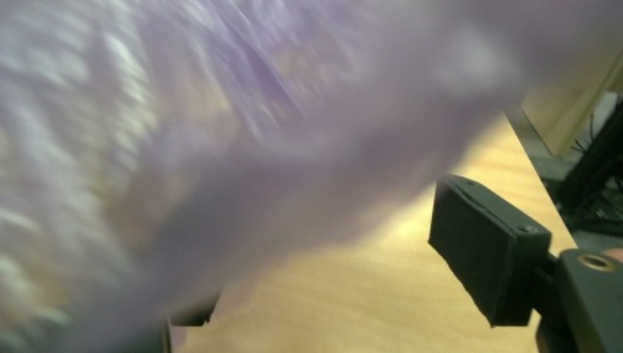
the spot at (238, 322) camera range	16.9 cm
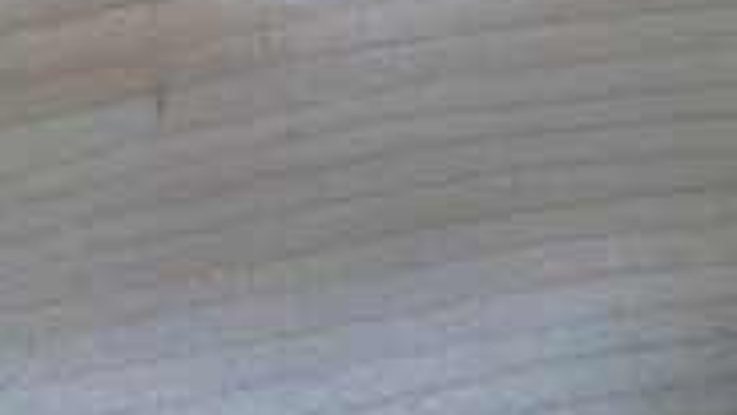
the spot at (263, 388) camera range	10.1 cm
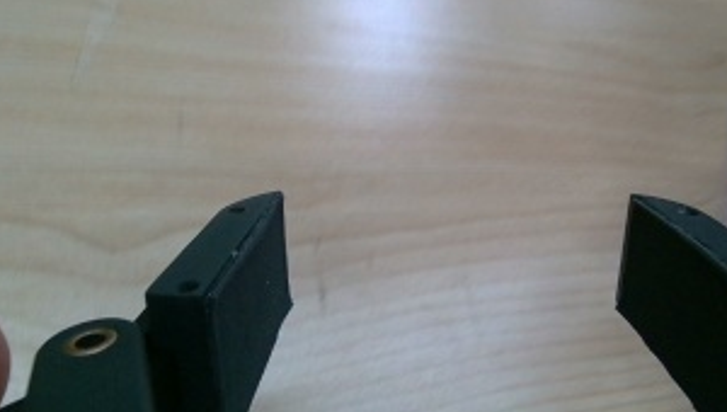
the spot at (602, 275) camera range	17.6 cm
